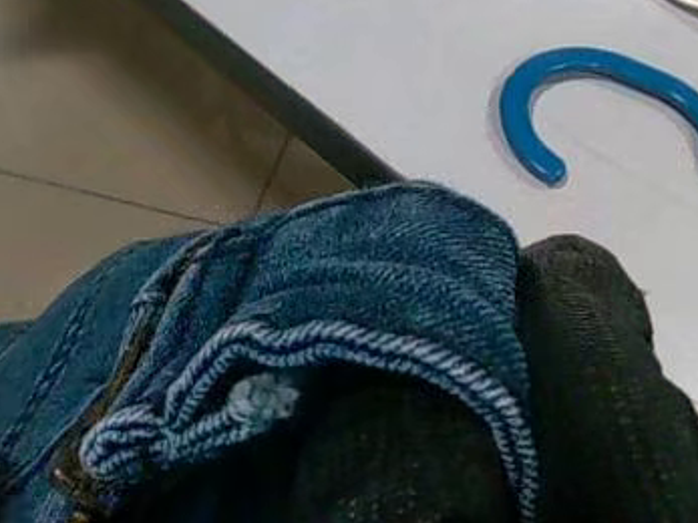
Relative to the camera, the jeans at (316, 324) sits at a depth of 6.2 centimetres.
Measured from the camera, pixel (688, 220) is 19.0 centimetres away.
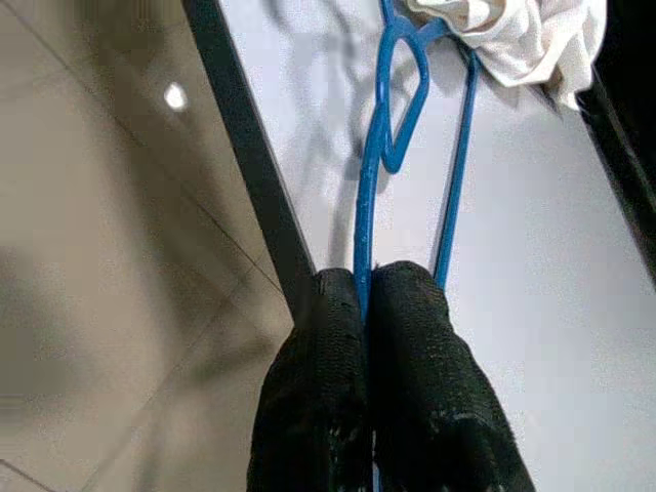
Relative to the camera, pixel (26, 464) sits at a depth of 58.5 centimetres.
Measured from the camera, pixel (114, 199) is 79.8 centimetres away.
